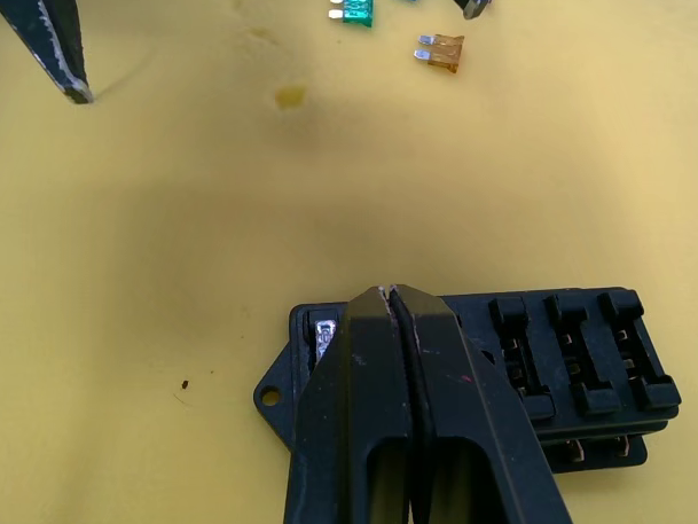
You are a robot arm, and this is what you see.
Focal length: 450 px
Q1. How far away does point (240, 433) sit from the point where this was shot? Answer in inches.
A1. 4.6

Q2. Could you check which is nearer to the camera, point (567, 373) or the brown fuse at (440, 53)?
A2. point (567, 373)

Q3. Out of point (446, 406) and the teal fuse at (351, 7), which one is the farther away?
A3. teal fuse at (351, 7)

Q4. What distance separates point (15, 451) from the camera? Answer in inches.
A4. 4.2

